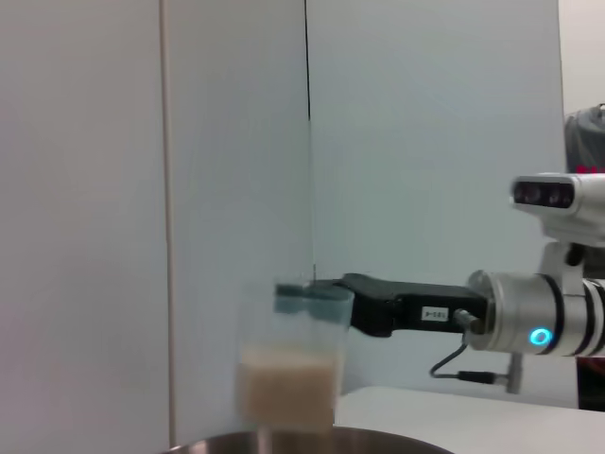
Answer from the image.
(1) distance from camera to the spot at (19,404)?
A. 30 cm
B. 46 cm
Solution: B
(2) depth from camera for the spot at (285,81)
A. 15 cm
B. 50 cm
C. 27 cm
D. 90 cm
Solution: D
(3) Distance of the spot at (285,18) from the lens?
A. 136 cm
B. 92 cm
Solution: B
